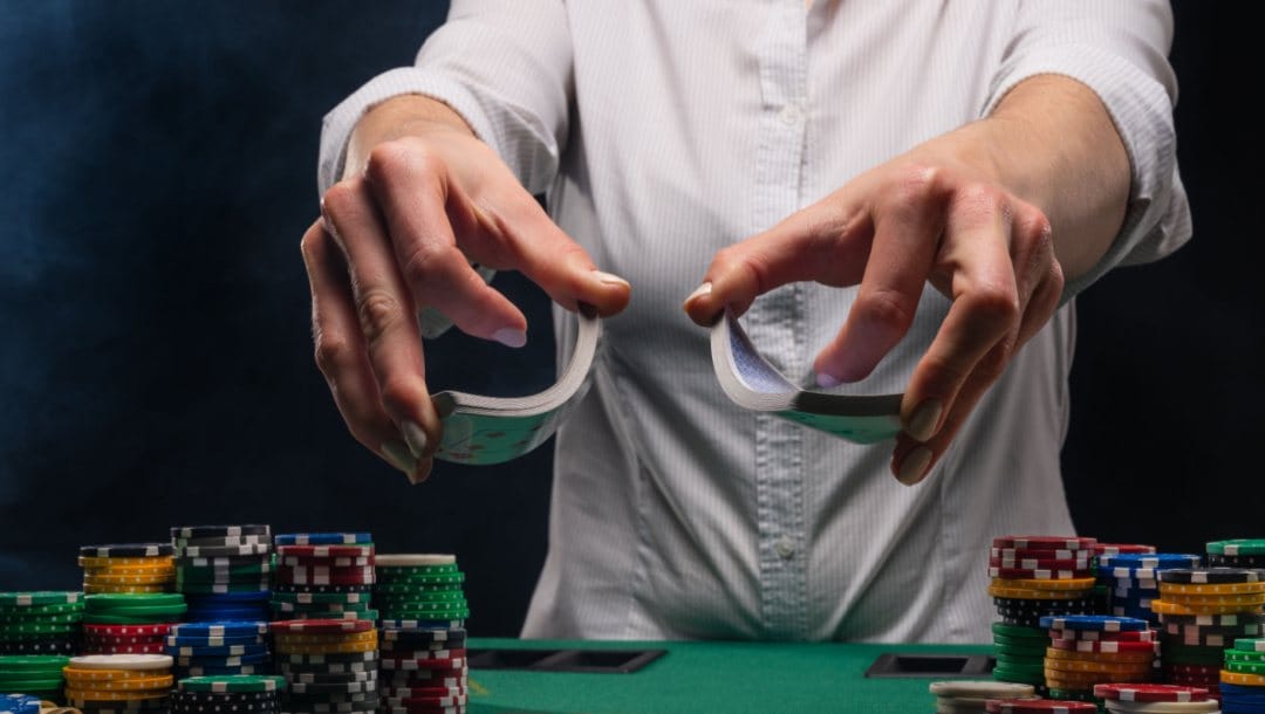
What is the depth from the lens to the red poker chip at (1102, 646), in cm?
80.9
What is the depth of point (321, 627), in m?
0.821
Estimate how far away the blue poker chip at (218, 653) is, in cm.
82.6
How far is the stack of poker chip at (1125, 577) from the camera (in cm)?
87.9
